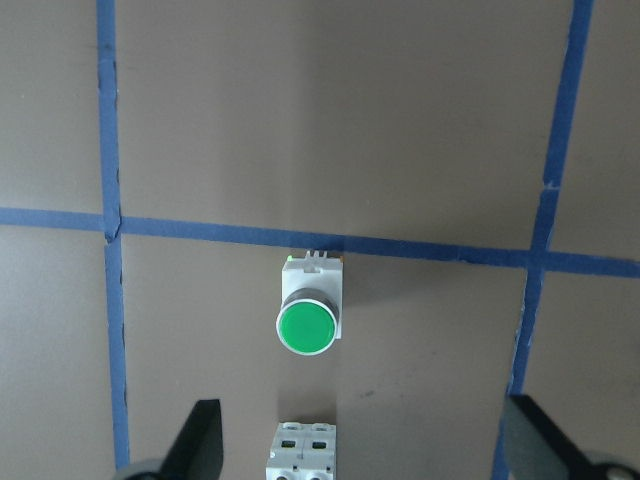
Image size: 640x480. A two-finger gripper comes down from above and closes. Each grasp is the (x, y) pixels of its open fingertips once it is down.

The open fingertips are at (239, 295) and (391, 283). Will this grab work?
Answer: Yes

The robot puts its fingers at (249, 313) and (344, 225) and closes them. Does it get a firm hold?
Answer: No

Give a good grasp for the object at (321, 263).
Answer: [[263, 296], [364, 297]]

